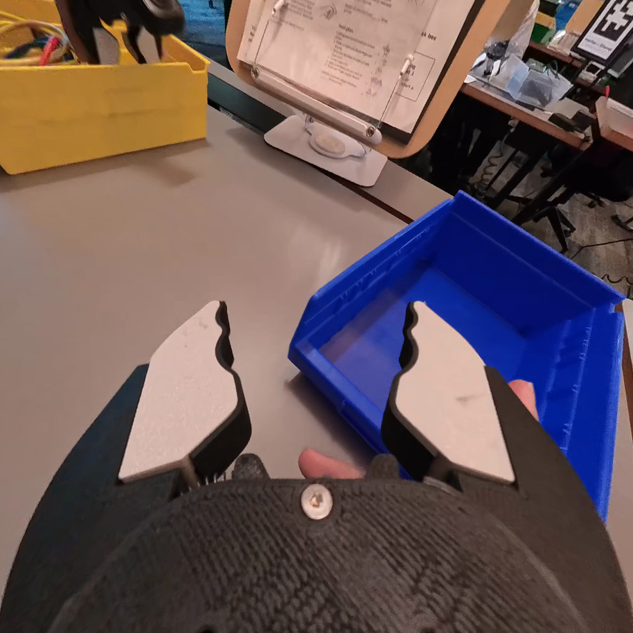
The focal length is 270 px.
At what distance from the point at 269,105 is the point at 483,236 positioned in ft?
1.751

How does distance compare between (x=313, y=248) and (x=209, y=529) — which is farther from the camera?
(x=313, y=248)

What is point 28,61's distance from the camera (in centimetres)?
34.4

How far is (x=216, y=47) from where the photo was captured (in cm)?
271.8

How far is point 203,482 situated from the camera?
66 mm

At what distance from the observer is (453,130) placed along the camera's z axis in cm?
151.1

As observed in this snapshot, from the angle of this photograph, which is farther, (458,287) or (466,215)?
(458,287)

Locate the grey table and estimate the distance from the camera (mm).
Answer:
(137, 256), 294 mm

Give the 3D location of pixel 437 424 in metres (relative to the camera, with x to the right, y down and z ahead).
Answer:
(0.031, 0.028, 0.068)

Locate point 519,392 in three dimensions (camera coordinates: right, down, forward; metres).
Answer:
(0.159, 0.059, 0.208)

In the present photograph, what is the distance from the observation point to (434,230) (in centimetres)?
34.9

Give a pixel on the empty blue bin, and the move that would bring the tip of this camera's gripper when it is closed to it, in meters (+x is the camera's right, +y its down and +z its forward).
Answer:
(513,274), offset (0.252, -0.046, 0.194)

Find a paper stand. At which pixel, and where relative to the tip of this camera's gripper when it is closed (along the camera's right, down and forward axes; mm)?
(342, 68), offset (35, -329, 217)

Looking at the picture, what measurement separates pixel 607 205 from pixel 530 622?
418.2 cm

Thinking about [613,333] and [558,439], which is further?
[613,333]

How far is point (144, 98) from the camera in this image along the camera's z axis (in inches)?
13.71

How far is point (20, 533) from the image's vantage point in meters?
0.165

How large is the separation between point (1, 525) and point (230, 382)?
22.0 centimetres

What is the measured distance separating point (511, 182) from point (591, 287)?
67.85 inches

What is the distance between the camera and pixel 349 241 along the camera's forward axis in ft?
1.292
